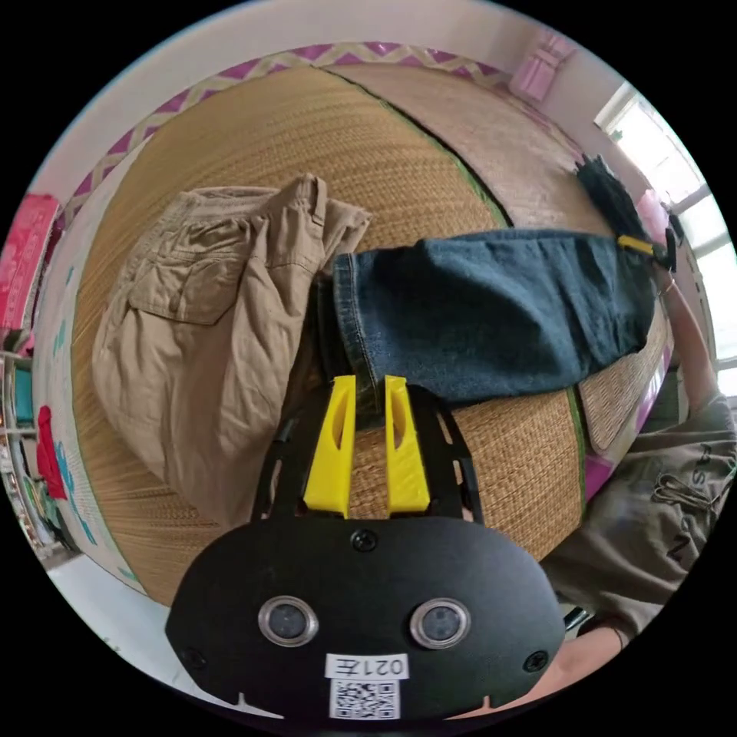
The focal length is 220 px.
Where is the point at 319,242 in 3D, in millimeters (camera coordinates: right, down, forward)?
(-67, -167, 239)

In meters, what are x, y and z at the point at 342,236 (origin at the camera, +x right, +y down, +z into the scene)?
(-0.043, -0.198, 0.272)

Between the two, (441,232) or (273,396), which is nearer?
(273,396)

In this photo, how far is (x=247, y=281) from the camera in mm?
206

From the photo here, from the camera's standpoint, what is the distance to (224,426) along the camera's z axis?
19.0cm

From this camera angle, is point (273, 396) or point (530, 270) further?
point (530, 270)

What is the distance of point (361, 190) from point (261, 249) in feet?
0.693

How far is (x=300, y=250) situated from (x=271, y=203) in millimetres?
124

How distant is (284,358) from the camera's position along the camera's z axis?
0.211 meters

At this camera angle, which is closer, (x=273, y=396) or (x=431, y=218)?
(x=273, y=396)

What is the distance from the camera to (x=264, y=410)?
20.5 cm

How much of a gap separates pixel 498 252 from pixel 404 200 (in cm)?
17.7

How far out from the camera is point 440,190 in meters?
0.299

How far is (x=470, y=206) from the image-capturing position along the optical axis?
30.1 cm

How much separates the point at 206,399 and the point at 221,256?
7.58 inches

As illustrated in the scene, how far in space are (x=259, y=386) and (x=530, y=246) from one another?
1.615 ft

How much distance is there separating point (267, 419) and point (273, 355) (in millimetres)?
66

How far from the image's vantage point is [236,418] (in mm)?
194

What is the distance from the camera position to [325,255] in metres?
0.254

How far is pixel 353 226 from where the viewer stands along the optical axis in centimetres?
26.8

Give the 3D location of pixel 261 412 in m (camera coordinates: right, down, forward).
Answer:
(-0.114, 0.038, 0.203)
